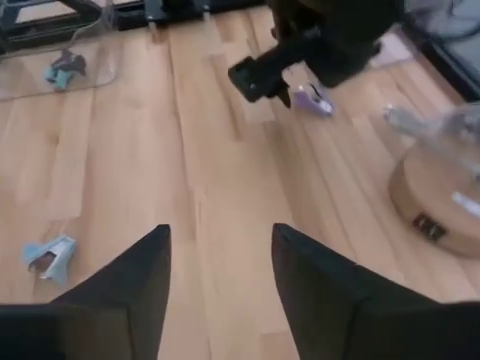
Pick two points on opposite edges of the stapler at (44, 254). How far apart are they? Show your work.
True size ≈ 5.0 cm
Opposite edges: (24, 249), (68, 261)
Size in the image = √((68 - 24)² + (261 - 249)²) = 46 px
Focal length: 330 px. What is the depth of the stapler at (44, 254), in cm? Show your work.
Distance from the camera = focal length · true size / size in the image = 330 · 5.0 / 46 = 35.9 cm
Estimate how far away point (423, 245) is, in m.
0.333
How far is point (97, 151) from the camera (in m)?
0.464
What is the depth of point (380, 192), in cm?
37.3
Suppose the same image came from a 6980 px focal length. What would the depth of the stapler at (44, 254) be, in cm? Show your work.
Distance from the camera = focal length · true size / size in the image = 6980 · 5.0 / 46 = 758.7 cm
